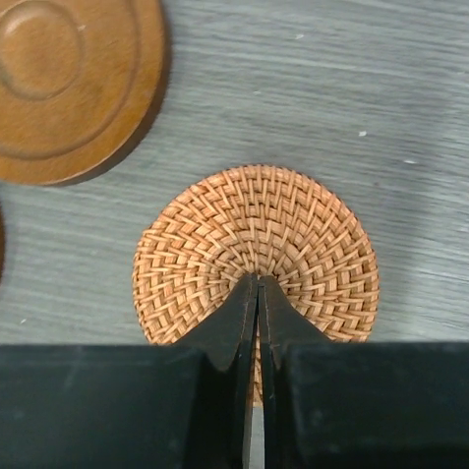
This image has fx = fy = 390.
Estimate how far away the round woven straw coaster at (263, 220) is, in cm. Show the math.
True span ≈ 9.1 cm
Edges: (135, 255), (374, 252)
Span in pixels = √((374 - 135)² + (255 - 252)²) = 239 px
Depth = focal length × true span / span in pixels = 390 × 9.1 / 239 = 14.8 cm
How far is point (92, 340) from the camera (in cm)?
16.7
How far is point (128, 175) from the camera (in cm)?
16.2
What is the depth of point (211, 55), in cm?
15.7
